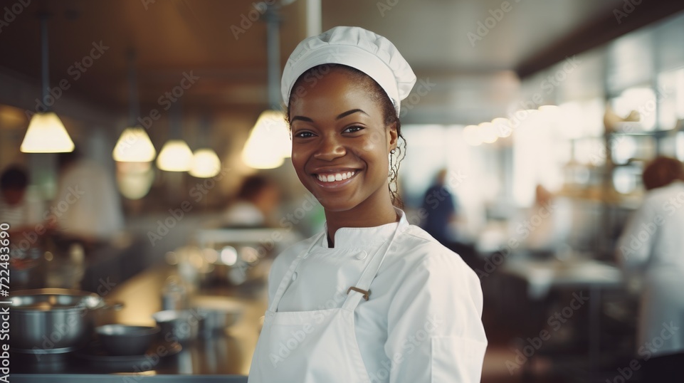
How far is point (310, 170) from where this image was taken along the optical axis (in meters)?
1.25

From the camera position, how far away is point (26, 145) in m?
2.83

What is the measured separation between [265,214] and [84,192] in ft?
6.05

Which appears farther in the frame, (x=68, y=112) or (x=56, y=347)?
(x=68, y=112)

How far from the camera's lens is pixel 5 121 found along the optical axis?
5.84 meters

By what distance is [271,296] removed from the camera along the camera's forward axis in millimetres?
1483

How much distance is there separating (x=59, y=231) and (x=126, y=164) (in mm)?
4262

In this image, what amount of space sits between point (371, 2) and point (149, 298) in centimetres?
221

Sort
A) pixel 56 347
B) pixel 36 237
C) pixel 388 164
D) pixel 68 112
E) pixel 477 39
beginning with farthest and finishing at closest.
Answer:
1. pixel 68 112
2. pixel 477 39
3. pixel 36 237
4. pixel 56 347
5. pixel 388 164

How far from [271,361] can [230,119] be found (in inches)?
358

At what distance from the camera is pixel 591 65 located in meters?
5.50

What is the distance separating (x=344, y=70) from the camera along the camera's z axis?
47.6 inches

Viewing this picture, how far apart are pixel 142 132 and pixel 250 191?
214 centimetres

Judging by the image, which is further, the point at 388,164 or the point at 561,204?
the point at 561,204

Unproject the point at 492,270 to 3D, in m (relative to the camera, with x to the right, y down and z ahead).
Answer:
(1.78, 0.93, 6.96)

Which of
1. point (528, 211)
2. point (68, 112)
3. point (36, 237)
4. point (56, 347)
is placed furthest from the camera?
point (528, 211)

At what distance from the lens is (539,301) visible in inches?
211

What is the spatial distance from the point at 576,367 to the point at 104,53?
4615 millimetres

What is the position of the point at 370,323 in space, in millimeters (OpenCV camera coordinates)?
(56, 260, 1168)

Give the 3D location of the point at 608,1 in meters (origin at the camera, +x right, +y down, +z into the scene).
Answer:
(1.68, -1.20, 3.73)

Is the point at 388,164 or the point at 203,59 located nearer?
the point at 388,164

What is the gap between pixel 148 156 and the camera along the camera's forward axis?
13.6 ft

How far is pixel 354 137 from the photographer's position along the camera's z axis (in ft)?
3.93
